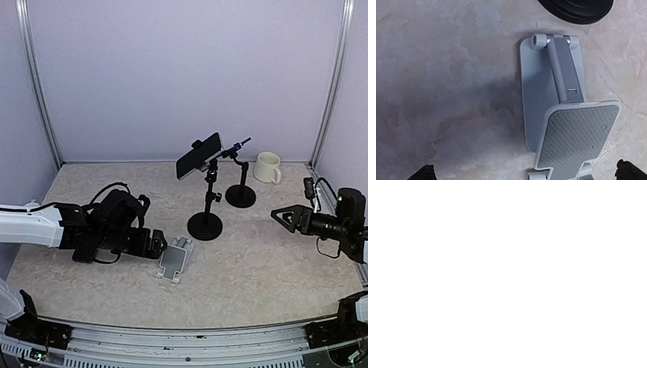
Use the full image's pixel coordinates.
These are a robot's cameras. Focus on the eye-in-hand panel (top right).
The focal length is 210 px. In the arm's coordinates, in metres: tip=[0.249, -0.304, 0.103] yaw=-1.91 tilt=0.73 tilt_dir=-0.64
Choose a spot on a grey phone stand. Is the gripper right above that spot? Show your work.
Grey phone stand: at (577, 136)
Spot straight below the gripper: (499, 152)
Offset right in the picture ~ 0.054 m
Offset up in the picture ~ 0.016 m
Picture right, in the arm's axes = (cos(yaw), sin(yaw)) = (cos(-1.91), sin(-1.91)) = (-0.333, -0.943)
Picture up, in the arm's axes = (-sin(yaw), cos(yaw)) = (0.943, -0.333)
Move = offset right * picture right + offset up * picture up = 0.054 * (-0.333, -0.943) + 0.016 * (0.943, -0.333) = (-0.003, -0.056) m
New position = tip + move = (0.249, -0.304) + (-0.003, -0.056) = (0.246, -0.360) m
Length of the move = sqrt((-0.003)**2 + (-0.056)**2) = 0.056 m
Lined up (within 0.02 m)? 0.056 >= 0.02, so no
